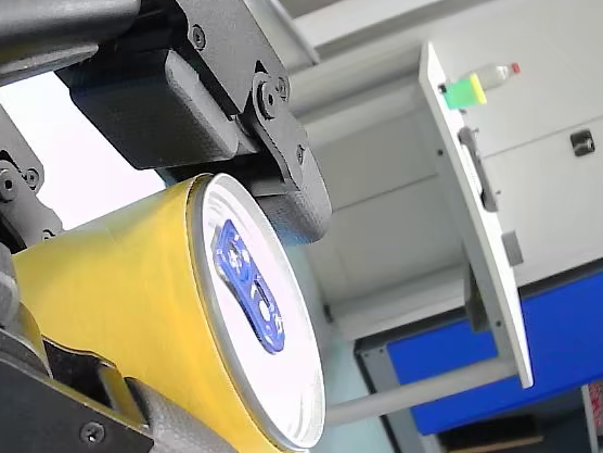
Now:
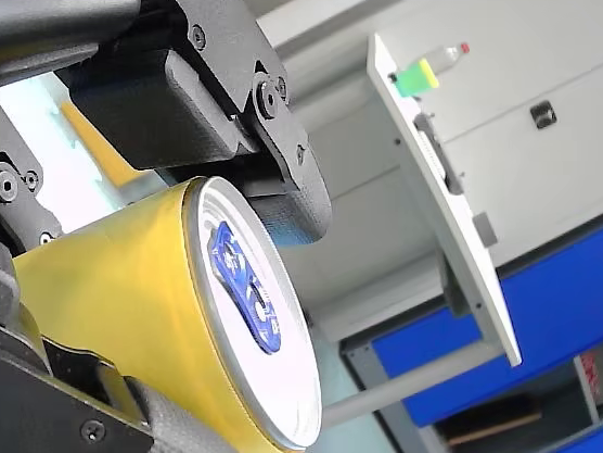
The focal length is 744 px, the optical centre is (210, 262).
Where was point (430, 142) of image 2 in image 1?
[470, 157]
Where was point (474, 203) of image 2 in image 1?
[505, 221]
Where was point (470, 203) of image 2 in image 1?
[501, 222]
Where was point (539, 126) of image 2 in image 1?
[577, 154]
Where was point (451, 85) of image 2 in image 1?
[498, 102]
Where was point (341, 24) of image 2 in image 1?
[395, 27]
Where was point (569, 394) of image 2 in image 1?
[573, 421]
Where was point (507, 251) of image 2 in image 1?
[530, 273]
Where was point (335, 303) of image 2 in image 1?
[357, 302]
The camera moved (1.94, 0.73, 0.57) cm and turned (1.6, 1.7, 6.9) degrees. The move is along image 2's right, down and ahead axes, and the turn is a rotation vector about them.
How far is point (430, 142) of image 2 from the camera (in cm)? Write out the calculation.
Match in image 1: (470, 157)
Lens distortion: too large to triangulate
Depth: about 169.0 cm
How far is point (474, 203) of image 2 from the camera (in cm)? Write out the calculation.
Match in image 1: (505, 221)
Lens distortion: too large to triangulate
Depth: about 234.8 cm
